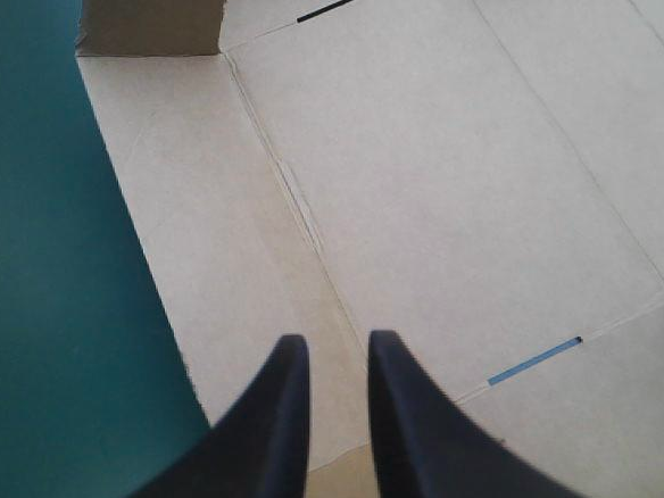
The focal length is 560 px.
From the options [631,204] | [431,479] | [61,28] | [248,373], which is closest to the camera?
[431,479]

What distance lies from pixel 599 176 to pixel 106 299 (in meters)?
0.321

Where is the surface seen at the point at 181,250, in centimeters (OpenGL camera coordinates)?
(-8.5, -0.1, -32.0)

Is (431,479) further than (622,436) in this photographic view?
No

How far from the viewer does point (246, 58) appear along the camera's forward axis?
402 mm

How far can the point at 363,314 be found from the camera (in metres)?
0.343

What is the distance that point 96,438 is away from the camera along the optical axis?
0.336m

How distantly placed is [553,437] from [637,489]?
0.157 feet

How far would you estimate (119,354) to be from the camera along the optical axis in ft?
1.143

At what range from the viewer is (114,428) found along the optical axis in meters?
0.337

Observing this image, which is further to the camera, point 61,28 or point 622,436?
point 61,28

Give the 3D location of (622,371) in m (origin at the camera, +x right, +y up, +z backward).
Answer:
(0.163, -0.069, -0.322)

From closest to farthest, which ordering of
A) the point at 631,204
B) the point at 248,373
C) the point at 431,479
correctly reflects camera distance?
the point at 431,479
the point at 248,373
the point at 631,204

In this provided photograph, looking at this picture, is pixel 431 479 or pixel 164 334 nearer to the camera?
pixel 431 479

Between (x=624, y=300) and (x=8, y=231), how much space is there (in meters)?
0.390

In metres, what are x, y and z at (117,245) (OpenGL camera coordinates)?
(-0.140, 0.003, -0.369)

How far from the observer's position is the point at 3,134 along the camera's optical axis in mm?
398

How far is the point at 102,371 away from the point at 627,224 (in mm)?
331

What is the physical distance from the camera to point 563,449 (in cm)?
31.4

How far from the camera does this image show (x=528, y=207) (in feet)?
1.160

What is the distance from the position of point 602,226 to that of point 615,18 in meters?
0.155

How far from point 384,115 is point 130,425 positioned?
0.252 meters

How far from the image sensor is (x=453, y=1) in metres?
0.403
